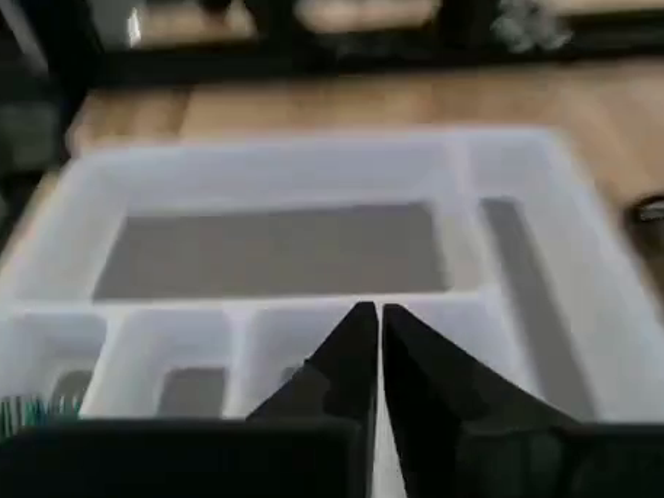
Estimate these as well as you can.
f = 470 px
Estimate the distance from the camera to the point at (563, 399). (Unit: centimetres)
The point at (563, 399) has a depth from the camera of 22.4cm.
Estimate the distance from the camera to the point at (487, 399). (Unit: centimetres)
The point at (487, 399) has a depth from the camera of 6.3cm.
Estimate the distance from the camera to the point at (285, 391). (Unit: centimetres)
The point at (285, 391) has a depth from the camera of 6.7cm.
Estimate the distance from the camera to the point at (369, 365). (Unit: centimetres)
The point at (369, 365) has a depth from the camera of 7.4cm.
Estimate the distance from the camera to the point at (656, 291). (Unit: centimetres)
The point at (656, 291) has a depth from the camera of 26.6cm.
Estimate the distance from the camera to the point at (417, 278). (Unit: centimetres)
The point at (417, 278) has a depth from the camera of 27.4cm.
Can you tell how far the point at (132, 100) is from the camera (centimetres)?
The range from the camera to the point at (132, 100) is 43.0cm.
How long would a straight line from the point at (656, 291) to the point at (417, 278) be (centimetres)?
The distance from the point at (656, 291) to the point at (417, 278) is 13.5cm.
